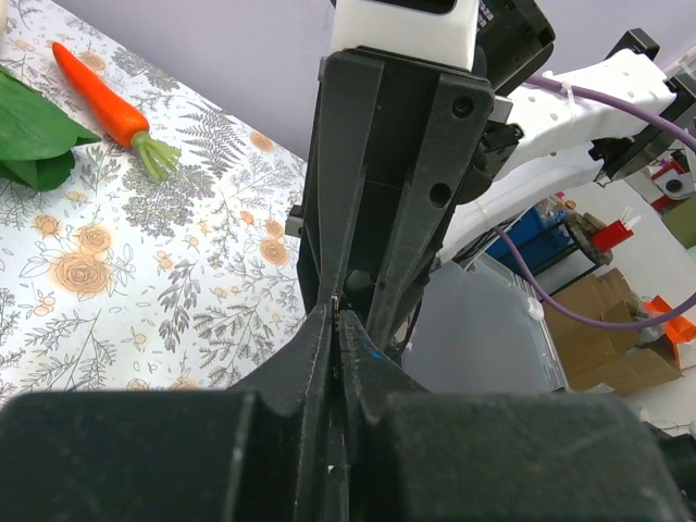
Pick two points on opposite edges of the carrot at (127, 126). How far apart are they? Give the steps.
Actual span ≈ 17.8 cm
Edge pixels: (54, 57), (174, 170)
Span in pixels = √((174 − 54)² + (170 − 57)²) = 165 px
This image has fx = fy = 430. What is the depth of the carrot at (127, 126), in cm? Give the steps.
Distance = focal length × actual span / span in pixels = 430 × 17.8 / 165 = 46.4 cm
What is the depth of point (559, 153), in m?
0.439
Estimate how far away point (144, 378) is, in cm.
35.2
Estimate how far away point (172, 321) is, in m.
0.398
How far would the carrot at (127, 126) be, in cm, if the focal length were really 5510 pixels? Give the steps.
Distance = focal length × actual span / span in pixels = 5510 × 17.8 / 165 = 594.4 cm
